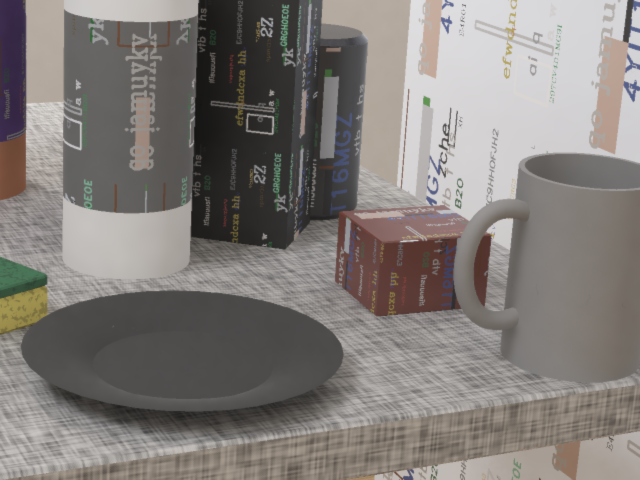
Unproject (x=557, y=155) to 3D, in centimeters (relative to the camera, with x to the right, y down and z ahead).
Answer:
(12.6, -4.5, 80.8)

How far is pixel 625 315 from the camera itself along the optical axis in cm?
76.9

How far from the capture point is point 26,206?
1.01 meters

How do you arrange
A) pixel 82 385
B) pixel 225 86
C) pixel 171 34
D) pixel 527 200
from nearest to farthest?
1. pixel 82 385
2. pixel 527 200
3. pixel 171 34
4. pixel 225 86

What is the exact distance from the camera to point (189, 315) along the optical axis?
807 millimetres

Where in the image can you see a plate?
[182,350]

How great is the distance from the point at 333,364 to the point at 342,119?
290mm

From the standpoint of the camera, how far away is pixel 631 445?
117.5cm

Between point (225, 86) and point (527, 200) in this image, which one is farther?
point (225, 86)

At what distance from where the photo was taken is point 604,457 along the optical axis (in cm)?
120.9

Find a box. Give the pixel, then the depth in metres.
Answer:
(405, 259), 0.842 metres

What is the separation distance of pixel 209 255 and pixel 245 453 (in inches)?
10.23

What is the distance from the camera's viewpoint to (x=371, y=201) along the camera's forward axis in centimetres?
106.6

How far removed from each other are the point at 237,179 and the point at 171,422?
27.4 centimetres

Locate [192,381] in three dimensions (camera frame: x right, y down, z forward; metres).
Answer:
(-0.062, 0.068, 0.736)

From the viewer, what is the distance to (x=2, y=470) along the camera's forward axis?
0.65 metres

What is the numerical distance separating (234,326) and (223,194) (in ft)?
0.55

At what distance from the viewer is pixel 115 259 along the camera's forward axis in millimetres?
878

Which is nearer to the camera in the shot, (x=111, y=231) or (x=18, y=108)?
(x=111, y=231)
